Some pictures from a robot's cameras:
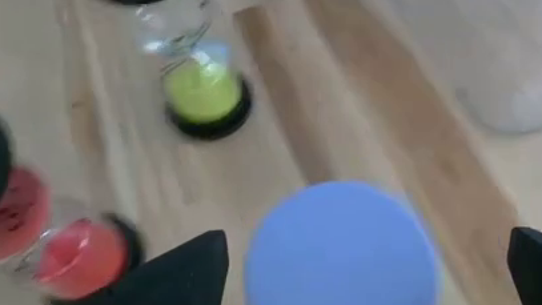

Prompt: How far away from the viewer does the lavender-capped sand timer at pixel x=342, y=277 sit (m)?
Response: 0.094

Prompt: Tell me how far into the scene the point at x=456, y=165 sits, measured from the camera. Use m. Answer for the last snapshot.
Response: 0.206

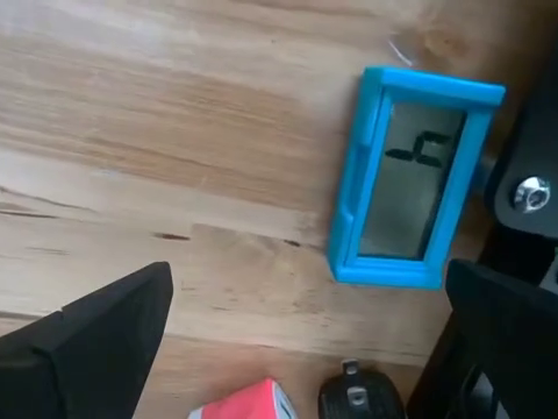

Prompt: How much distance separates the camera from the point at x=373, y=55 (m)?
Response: 0.108

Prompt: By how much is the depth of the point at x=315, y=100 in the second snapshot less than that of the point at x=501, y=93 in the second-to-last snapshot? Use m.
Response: 0.111

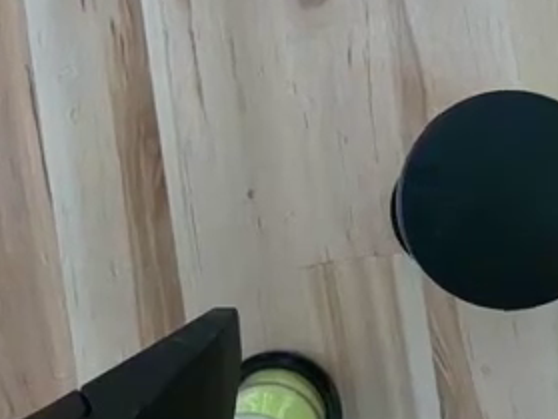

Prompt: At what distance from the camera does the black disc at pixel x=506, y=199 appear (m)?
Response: 0.132

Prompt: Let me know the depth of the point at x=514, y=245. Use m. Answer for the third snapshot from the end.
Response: 0.097

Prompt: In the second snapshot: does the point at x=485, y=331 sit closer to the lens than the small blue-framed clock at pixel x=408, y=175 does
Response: Yes

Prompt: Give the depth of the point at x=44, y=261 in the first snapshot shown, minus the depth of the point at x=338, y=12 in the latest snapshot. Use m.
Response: -0.072

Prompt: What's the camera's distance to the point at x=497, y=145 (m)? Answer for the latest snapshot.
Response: 0.133

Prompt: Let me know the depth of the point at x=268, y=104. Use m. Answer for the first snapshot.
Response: 0.240

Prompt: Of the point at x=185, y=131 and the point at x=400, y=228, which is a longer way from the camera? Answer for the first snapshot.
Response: point at x=185, y=131

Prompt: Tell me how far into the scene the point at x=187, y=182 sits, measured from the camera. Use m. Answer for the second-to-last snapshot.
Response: 0.116

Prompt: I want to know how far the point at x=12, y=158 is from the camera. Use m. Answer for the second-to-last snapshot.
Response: 0.108

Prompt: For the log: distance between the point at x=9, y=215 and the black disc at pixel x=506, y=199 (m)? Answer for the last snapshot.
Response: 0.193

